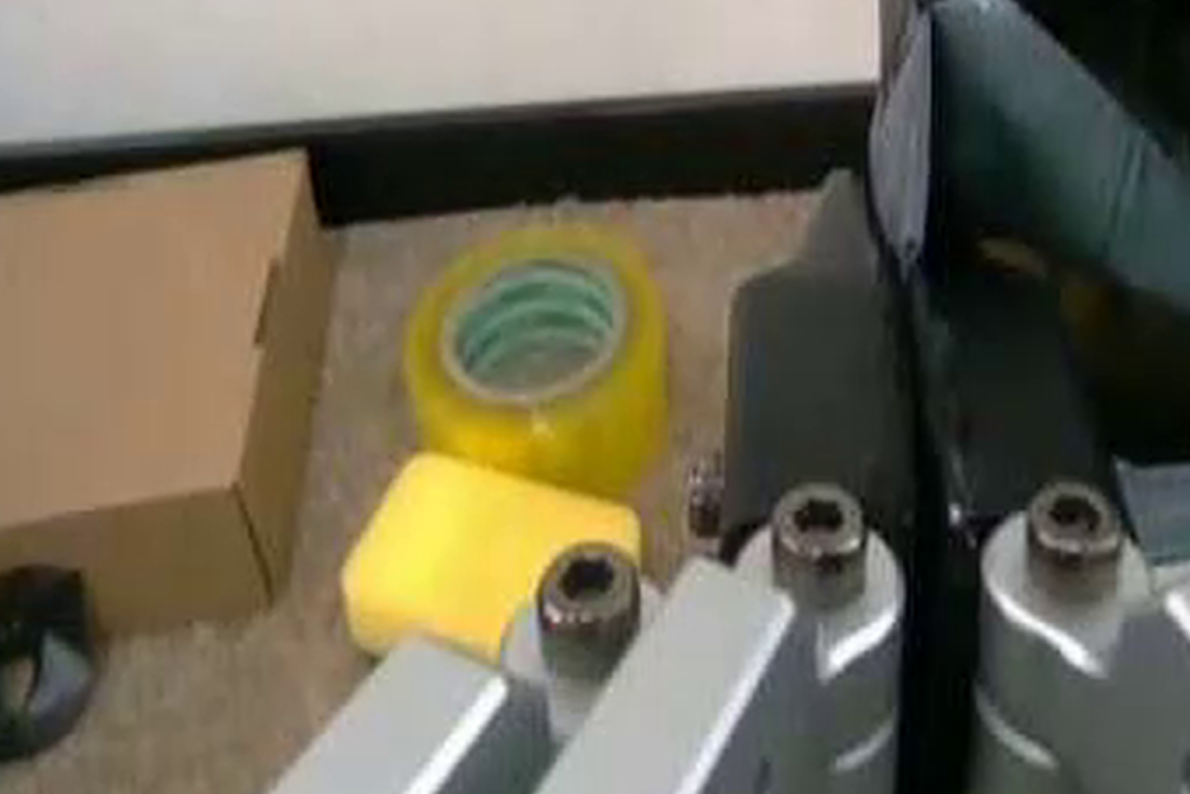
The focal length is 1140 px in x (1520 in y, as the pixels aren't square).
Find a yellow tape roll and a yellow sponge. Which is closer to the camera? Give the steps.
Yellow tape roll: pixel (537, 337), depth ≈ 49.9 cm
Yellow sponge: pixel (467, 536), depth ≈ 40.5 cm
Comparison: 40.5 < 49.9
Closer to the camera: yellow sponge
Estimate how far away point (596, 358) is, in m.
0.46
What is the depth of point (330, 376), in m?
0.51
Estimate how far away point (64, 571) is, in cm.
41.9
